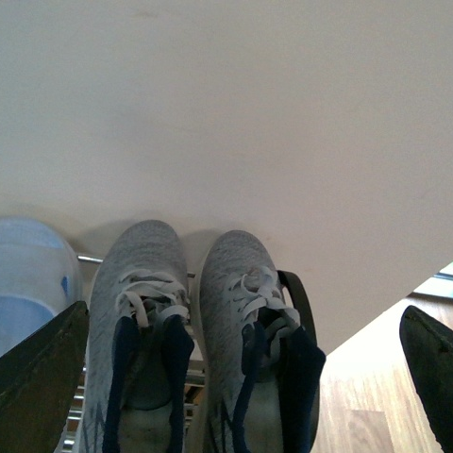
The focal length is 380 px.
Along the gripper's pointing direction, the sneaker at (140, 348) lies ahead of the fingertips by 9.9 centimetres.
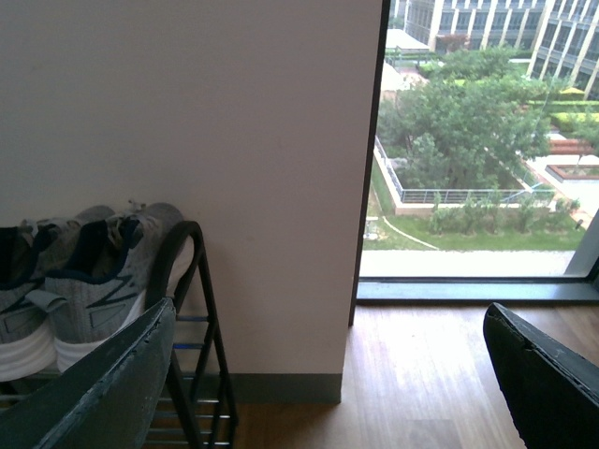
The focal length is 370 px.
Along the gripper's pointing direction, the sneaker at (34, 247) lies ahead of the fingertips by 24.7 centimetres.
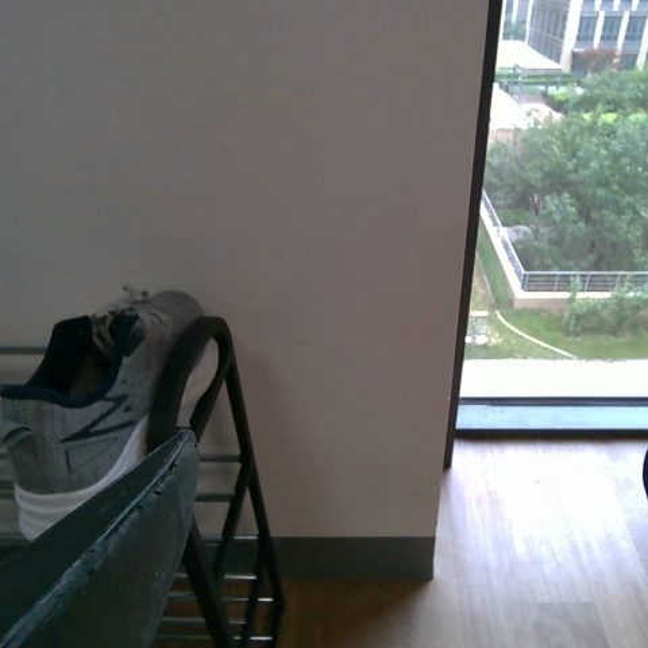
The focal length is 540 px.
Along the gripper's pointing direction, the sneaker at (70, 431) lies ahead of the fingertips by 17.8 centimetres.
